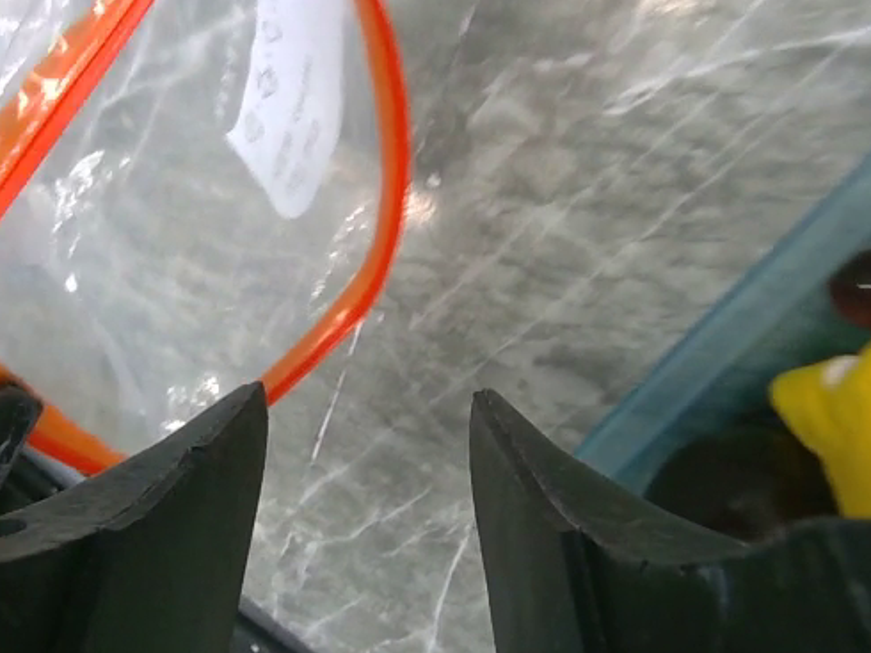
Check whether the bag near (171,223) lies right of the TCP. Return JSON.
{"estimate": false}
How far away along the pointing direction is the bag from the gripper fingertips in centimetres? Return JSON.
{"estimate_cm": 16.4}
